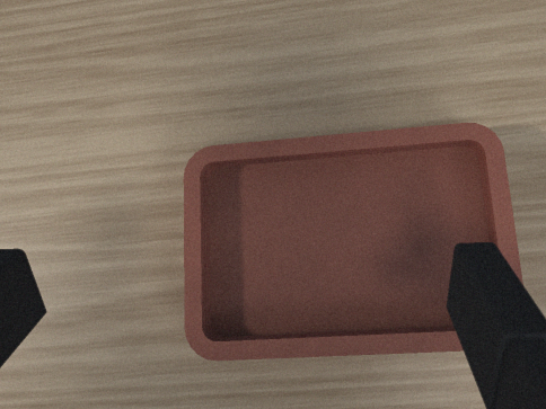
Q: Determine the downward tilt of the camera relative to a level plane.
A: 76 degrees
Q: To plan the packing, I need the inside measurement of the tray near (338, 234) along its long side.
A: 4.0 in
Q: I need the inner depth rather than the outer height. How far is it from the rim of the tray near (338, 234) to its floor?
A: 0.4 in
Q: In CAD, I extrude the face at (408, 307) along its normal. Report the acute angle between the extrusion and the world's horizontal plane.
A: 90 degrees
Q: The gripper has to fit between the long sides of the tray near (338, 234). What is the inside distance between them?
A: 2.5 in
